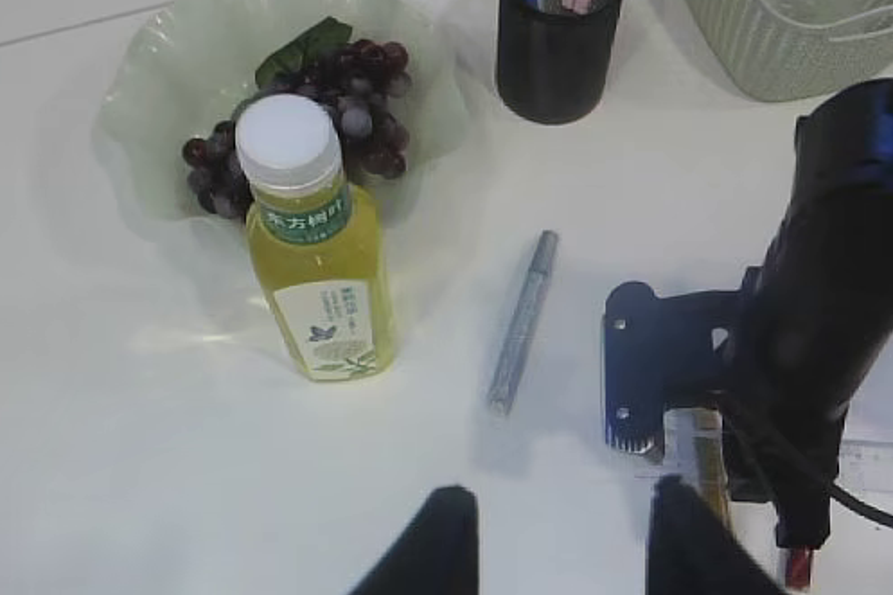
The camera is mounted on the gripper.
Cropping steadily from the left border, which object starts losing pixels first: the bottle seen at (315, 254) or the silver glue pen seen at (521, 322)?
The bottle.
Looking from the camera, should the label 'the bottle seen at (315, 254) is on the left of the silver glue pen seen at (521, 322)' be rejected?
No.
